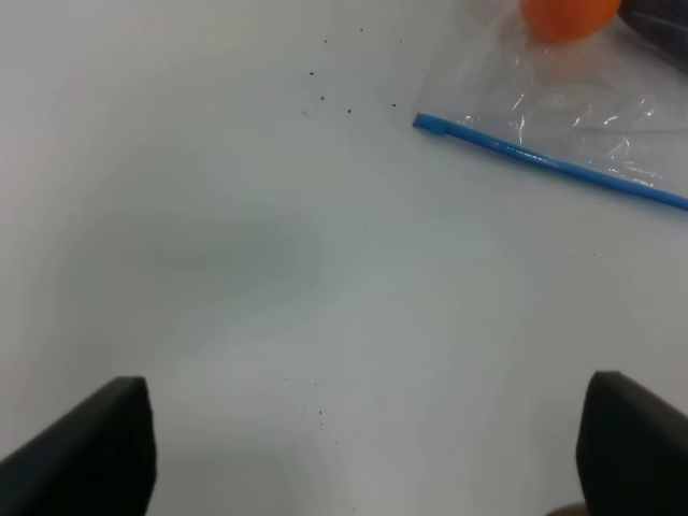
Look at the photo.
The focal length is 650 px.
30 in — is the surface at <307, 403> closer than that to the camera?
Answer: yes
Let me know the depth of the surface at <350, 45>. [inches]
Answer: The surface at <350, 45> sits about 21.1 in away.
How much distance separates the camera from the surface at <421, 87>? [inches]
Answer: It's about 20.2 in away.
